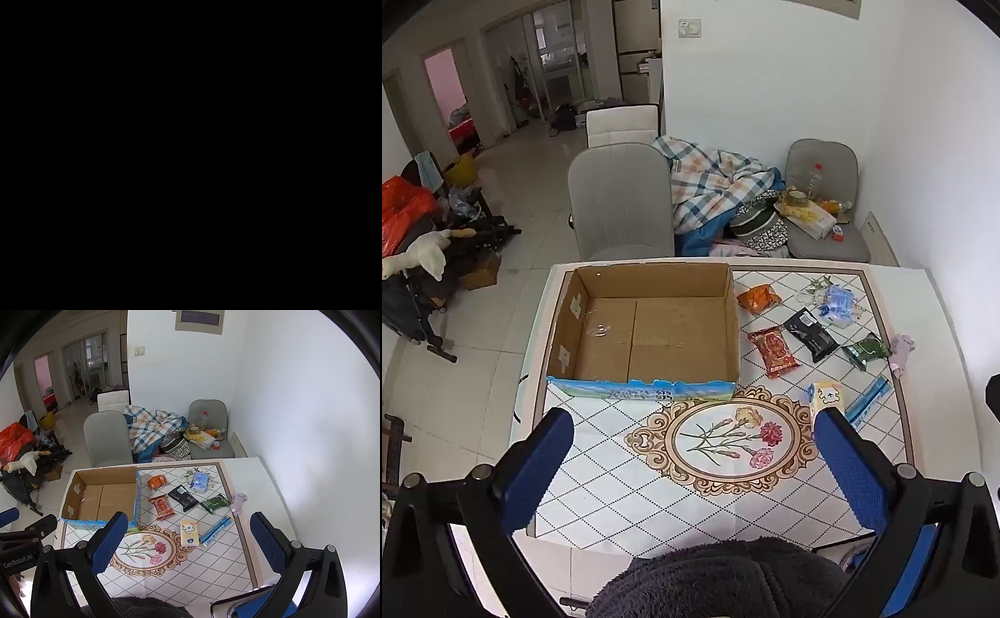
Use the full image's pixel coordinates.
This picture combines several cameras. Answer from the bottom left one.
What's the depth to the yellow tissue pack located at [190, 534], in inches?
19.6 inches.
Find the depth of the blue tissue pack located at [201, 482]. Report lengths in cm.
68.1 centimeters.
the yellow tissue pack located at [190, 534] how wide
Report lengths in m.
0.064 meters.
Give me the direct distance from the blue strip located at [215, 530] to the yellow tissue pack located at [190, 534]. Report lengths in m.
0.107 meters.
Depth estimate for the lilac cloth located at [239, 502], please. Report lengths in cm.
61.4 centimeters.
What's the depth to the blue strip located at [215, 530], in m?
0.535 meters.
